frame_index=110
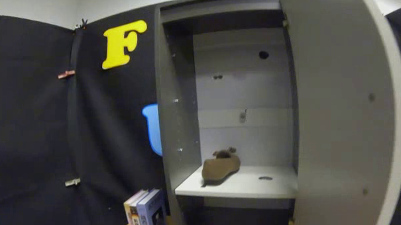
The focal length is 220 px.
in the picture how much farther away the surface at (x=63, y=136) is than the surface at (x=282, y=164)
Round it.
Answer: Looks like 21 cm.
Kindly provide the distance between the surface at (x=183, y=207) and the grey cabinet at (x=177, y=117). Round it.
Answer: They're about 31 cm apart.
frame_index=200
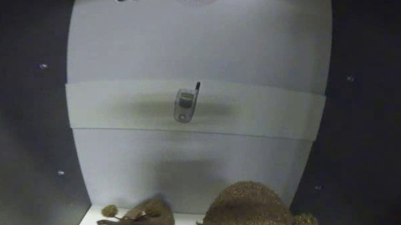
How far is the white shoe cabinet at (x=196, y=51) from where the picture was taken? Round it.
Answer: 25 cm, roughly.
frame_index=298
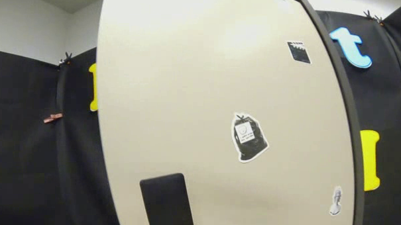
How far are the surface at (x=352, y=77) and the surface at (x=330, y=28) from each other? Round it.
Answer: approx 31 cm
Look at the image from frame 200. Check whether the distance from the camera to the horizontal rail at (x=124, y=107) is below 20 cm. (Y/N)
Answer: N
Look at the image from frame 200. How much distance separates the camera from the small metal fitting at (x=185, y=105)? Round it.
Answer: 27 cm from the camera.
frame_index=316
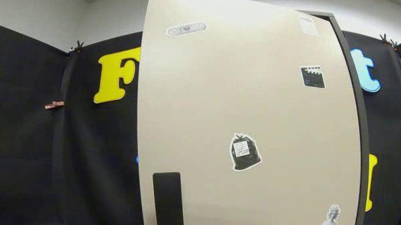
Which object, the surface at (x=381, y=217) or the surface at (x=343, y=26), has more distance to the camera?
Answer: Looks like the surface at (x=343, y=26).
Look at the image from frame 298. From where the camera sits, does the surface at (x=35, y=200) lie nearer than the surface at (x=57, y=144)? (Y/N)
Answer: Y
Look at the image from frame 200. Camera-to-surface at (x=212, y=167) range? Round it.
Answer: Approximately 29 cm.
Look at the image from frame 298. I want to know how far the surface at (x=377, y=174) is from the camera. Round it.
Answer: I'd estimate 69 cm.
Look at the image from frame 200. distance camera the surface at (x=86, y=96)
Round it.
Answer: Maybe 27 cm.
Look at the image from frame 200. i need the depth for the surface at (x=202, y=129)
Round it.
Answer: Looks like 28 cm.
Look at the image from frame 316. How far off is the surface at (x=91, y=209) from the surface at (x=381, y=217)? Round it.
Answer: Straight line: 134 cm.
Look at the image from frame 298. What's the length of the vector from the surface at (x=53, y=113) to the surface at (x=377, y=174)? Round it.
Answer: 155 cm or so.
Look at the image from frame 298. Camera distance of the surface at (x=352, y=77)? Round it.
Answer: Its depth is about 79 cm.
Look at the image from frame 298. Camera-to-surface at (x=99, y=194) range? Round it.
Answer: I'd say 79 cm.
